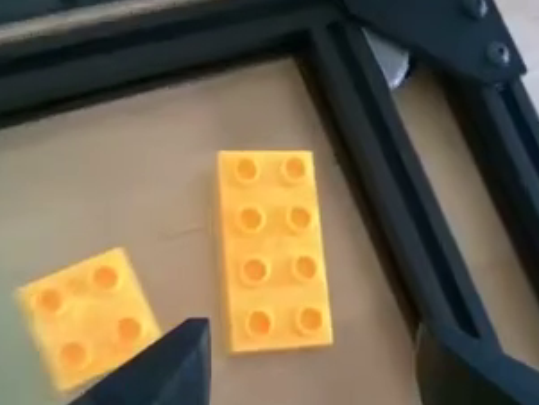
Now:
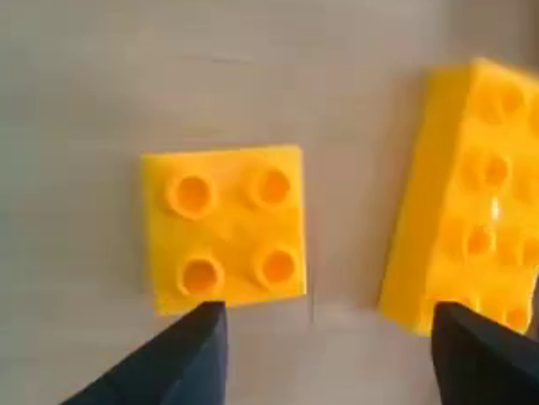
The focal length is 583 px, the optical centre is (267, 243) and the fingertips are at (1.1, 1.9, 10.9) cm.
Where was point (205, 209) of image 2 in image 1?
[62, 308]
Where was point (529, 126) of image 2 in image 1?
[270, 181]
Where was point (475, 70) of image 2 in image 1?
[218, 160]
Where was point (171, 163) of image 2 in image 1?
[32, 288]
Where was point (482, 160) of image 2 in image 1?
[239, 215]
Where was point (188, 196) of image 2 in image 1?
[48, 303]
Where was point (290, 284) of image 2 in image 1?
[142, 338]
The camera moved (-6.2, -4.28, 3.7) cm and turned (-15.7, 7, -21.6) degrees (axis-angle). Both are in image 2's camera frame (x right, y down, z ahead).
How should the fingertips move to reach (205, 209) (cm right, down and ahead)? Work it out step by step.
In image 1: (62, 308)
Lens distortion: small
With the camera's turn undone = (62, 308) rotated by (15.7, -7, 21.6) degrees = (-7, 48)
Disparity in x = -7 - 205 = -212 px
Pixels from centre = -7 - 267 = -274 px
Depth = (focal length · move right - pixels from centre · move ahead) / disparity = (583 · (-6.2) - (-274) · 3.7) / (-212) = (-3614.6 - (-1013.8)) / (-212) = -2600.8 / (-212) = 12.3 cm
Right of the camera = (x - centre x) · depth / focal length = (205 - 267) · 12.3 / 583 = -1.3 cm
Down from the camera = (y - centre y) · depth / focal length = (209 - 243) · 12.3 / 583 = -0.7 cm
From the fingertips = (right, down, depth) - fingertips = (-1.3, -0.7, 12.3) - (1.1, 1.9, 10.9) = (-2.4, -2.6, 1.4) cm
Is that point where the fingertips would close? no
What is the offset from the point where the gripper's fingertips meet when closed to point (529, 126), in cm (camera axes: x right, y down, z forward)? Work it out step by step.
In image 1: (270, 181)
Lens distortion: small
With the camera's turn undone = (270, 181) rotated by (15.7, -7, 21.6) degrees = (253, 5)
Disparity in x = 253 - 529 = -276 px
Pixels from centre = 253 - 267 = -14 px
Depth = (focal length · move right - pixels from centre · move ahead) / disparity = (583 · (-6.2) - (-14) · 3.7) / (-276) = (-3614.6 - (-51.8)) / (-276) = -3562.8 / (-276) = 12.9 cm
Right of the camera = (x - centre x) · depth / focal length = (529 - 267) · 12.9 / 583 = 5.8 cm
Down from the camera = (y - centre y) · depth / focal length = (126 - 243) · 12.9 / 583 = -2.6 cm
From the fingertips = (right, down, depth) - fingertips = (5.8, -2.6, 12.9) - (1.1, 1.9, 10.9) = (4.7, -4.5, 2.0) cm
Is that point where the fingertips would close? no
